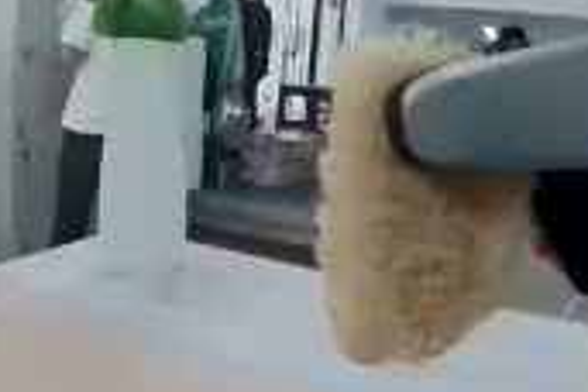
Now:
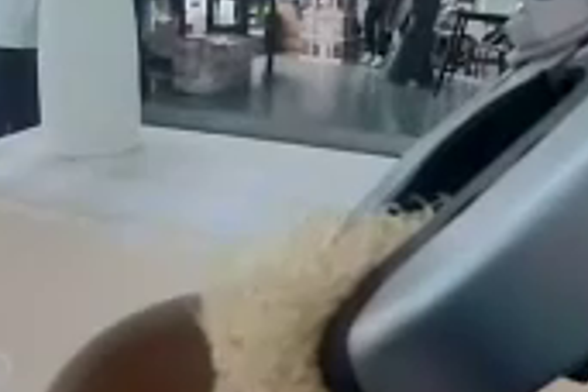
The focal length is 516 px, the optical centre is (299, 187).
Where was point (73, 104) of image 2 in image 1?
[125, 222]
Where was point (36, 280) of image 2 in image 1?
[76, 388]
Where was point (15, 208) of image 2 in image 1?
[68, 318]
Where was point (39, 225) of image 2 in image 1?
[86, 337]
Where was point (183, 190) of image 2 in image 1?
[213, 314]
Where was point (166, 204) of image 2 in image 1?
[196, 327]
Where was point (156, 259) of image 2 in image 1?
[177, 380]
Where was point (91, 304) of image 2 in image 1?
out of view
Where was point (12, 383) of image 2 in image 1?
out of view
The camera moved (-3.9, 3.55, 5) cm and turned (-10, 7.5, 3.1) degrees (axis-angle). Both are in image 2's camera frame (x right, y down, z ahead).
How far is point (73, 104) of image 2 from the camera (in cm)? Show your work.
Same point in image 1: (125, 222)
Lens distortion: too large to triangulate
Depth ≈ 41.3 cm
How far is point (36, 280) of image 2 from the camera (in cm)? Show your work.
Same point in image 1: (76, 388)
Lens distortion: too large to triangulate
Depth ≈ 24.7 cm
